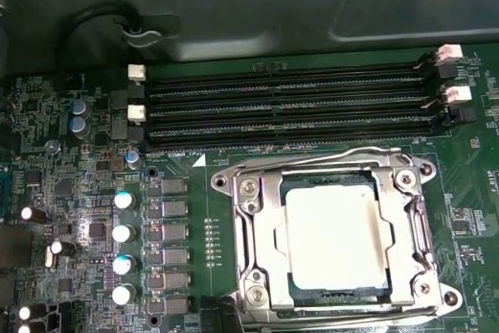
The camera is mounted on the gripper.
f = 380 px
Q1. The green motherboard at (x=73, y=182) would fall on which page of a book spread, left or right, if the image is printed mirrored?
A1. right

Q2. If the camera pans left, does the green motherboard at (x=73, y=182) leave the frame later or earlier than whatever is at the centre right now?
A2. later

